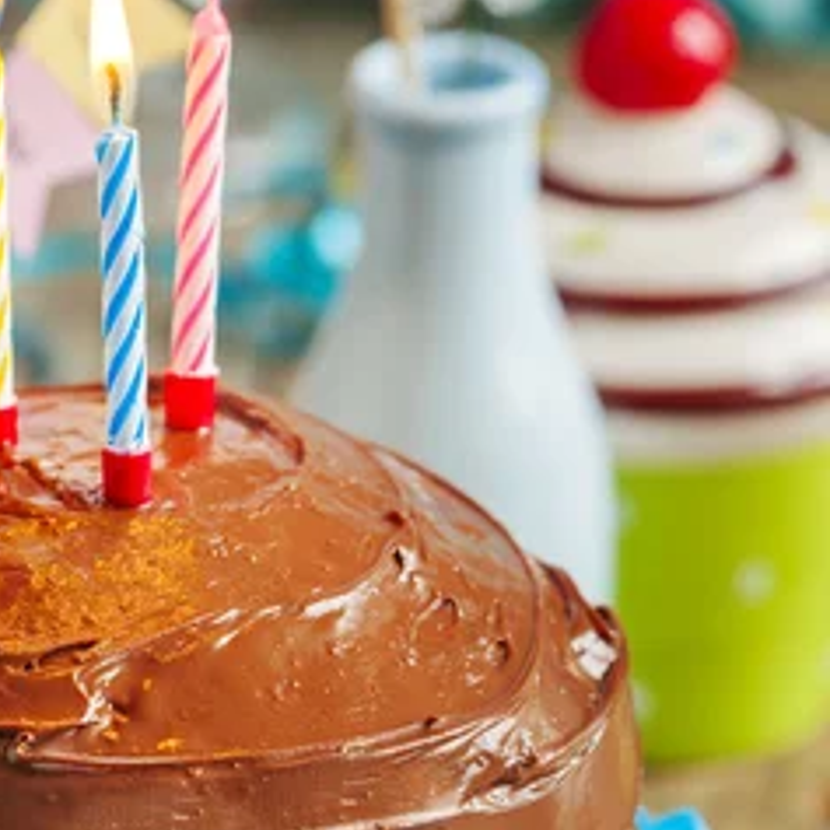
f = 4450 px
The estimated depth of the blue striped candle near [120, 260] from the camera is 71.1 centimetres.
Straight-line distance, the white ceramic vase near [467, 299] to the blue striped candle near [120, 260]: 22.5 centimetres.
